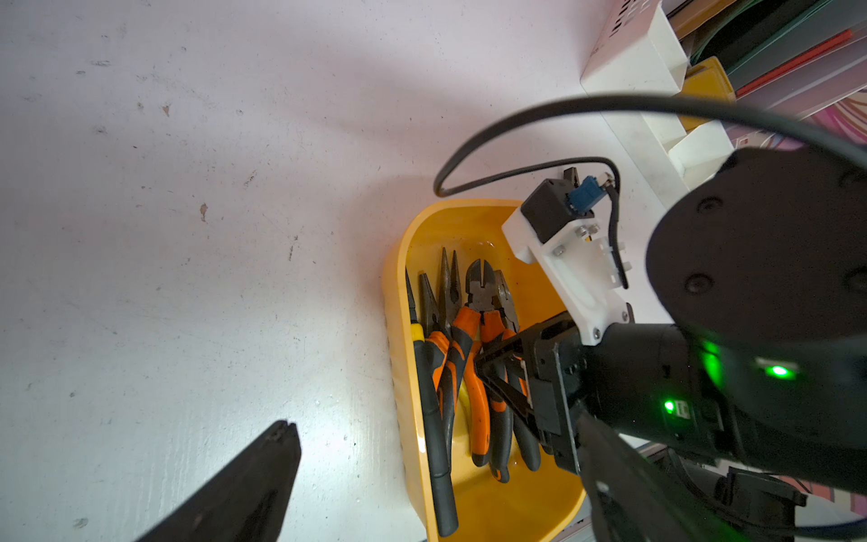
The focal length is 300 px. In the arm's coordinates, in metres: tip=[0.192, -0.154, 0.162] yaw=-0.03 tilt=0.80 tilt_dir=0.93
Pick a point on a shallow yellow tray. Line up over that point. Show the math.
Shallow yellow tray: pixel (525, 509)
Going straight down, the gripper lands at: (330, 370)
Offset right in the picture ≈ 0.150 m
Offset up in the picture ≈ -0.110 m
Picture right, in the arm's axes = (cos(yaw), sin(yaw)) = (cos(-0.03), sin(-0.03)) = (1.000, -0.030)
Picture up, in the arm's axes = (-sin(yaw), cos(yaw)) = (0.030, 1.000)
Move = offset right × picture right + offset up × picture up = 0.150 × (1.000, -0.030) + (-0.110) × (0.030, 1.000) = (0.147, -0.115) m
Target = tip + move = (0.192, -0.154) + (0.147, -0.115) = (0.339, -0.269) m
Length of the move = √(0.147² + (-0.115)²) = 0.187 m
Already lined up (within 0.02 m)? 0.187 ≥ 0.02, so no
